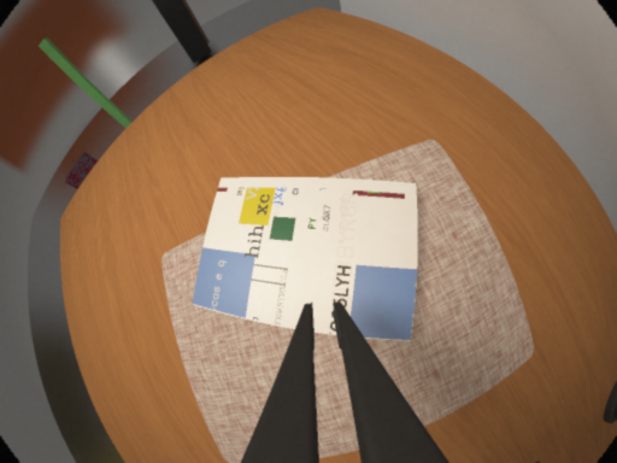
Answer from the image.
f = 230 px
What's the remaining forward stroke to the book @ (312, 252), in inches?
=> 2.7 inches
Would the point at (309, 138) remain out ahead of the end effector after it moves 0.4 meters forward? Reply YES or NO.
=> NO
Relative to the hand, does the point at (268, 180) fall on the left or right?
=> Left
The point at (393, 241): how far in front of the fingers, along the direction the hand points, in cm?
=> 6.0 centimeters
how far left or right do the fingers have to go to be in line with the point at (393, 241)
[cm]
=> Right by 6.6 centimeters
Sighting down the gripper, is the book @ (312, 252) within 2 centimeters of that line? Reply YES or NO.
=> YES
